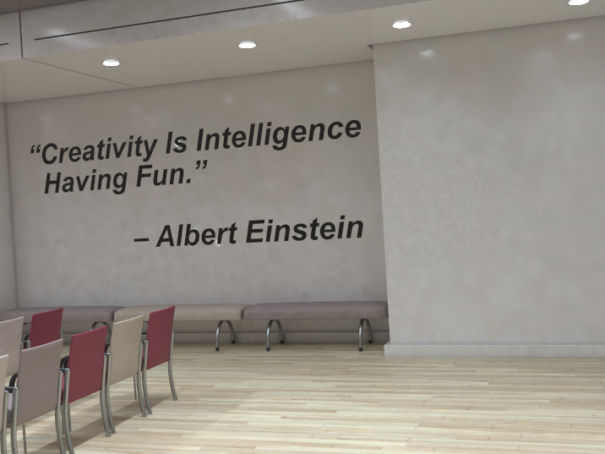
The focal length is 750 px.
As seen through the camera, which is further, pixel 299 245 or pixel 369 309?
pixel 299 245

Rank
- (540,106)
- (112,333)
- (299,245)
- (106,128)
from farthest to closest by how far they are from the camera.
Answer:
1. (106,128)
2. (299,245)
3. (540,106)
4. (112,333)

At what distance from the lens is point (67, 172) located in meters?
10.7

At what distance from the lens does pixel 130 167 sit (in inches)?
410

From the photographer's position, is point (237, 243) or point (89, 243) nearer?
point (237, 243)

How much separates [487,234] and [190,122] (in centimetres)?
431

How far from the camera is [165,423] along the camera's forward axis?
628cm

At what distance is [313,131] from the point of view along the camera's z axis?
9531 millimetres

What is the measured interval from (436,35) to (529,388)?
12.5 ft

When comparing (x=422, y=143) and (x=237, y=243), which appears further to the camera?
(x=237, y=243)

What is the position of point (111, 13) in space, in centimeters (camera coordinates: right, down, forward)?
(-195, -219, 768)

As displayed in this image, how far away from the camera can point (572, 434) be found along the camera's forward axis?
533 centimetres

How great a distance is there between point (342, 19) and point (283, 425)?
3.78 metres

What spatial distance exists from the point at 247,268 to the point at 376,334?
1908 millimetres

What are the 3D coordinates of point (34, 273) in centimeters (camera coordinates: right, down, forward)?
(-390, 67, 1100)

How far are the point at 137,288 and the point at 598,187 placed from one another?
6.16 metres

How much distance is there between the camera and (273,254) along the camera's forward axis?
978 centimetres

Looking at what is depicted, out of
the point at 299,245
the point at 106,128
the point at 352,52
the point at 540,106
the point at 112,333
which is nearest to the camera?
the point at 112,333

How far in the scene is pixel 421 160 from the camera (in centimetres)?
825

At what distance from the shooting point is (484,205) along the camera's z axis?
806 cm

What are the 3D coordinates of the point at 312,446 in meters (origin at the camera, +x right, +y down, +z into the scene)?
(0.07, 1.58, 5.43)

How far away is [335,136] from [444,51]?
1.91 m

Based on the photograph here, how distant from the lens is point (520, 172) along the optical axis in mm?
7921
